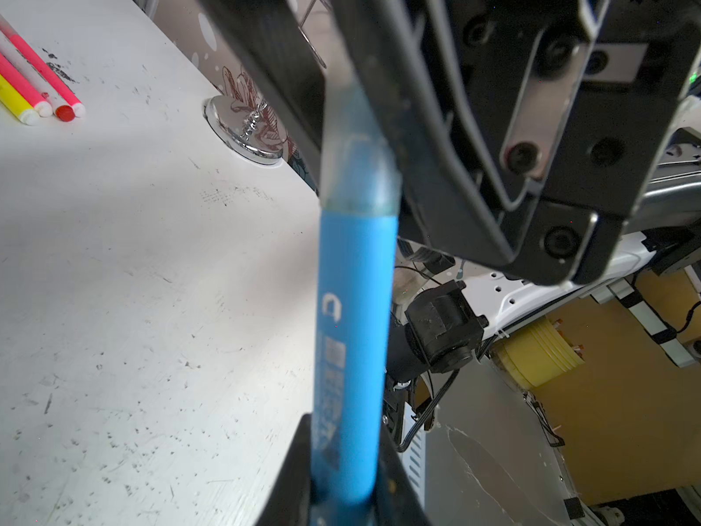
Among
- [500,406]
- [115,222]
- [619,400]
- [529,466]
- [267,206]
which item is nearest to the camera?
[115,222]

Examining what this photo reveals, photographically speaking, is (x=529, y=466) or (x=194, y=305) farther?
(x=529, y=466)

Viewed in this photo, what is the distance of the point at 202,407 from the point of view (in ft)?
0.792

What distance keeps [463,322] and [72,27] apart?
2.051 feet

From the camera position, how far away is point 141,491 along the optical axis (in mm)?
190

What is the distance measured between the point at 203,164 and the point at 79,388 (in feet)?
1.005

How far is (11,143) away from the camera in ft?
0.813

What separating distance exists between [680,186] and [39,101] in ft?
1.892

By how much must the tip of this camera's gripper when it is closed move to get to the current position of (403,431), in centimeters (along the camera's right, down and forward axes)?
(7.1, 15.0, 28.8)

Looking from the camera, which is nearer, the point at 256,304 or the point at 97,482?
the point at 97,482

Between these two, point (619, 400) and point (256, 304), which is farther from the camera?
point (619, 400)

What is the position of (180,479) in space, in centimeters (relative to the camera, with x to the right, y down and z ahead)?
(-12.0, 14.3, 20.7)

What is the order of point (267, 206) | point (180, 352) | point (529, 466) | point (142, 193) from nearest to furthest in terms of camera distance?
point (180, 352) → point (142, 193) → point (267, 206) → point (529, 466)

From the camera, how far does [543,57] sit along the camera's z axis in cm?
6.6

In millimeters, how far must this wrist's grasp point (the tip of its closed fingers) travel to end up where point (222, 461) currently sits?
192

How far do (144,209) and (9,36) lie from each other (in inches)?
8.58

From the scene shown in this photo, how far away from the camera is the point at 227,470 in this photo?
0.230 meters

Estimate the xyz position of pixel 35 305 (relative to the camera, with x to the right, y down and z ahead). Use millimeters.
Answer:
(-224, 28, 201)

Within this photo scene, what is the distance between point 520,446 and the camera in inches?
23.24

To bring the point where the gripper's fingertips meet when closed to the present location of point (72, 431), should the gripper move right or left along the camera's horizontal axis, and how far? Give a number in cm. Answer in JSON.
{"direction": "left", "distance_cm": 17.1}

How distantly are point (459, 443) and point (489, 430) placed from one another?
0.388ft

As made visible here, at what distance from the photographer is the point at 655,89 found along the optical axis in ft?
0.238

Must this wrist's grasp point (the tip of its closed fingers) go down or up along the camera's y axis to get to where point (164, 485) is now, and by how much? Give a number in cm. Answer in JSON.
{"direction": "down", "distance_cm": 9.2}

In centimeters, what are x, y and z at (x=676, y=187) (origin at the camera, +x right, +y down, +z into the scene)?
(26.0, -5.7, 24.6)

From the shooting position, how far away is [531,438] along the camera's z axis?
64.3 cm

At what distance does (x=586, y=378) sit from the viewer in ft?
2.298
